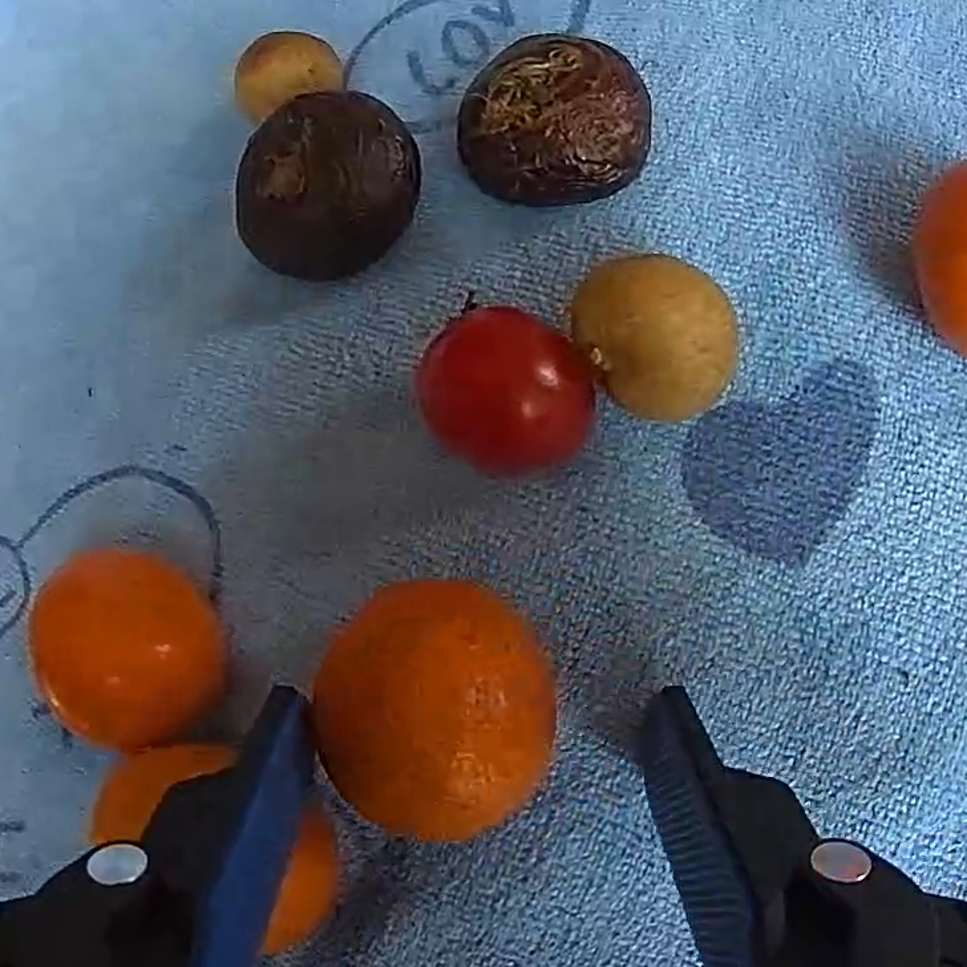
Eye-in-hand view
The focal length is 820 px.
Q: If we keep only the pixel columns to the left of the oval orange fruit at <122, 638>'s center, is the tomato at <506, 392>'s center kept?
A. no
B. yes
A: A
Q: If a box is put right beside the oval orange fruit at <122, 638> on its right-hand side in the picture, is it horizontally closer to the tomato at <506, 392> than the oval orange fruit at <122, 638> is?
A. yes
B. no
A: A
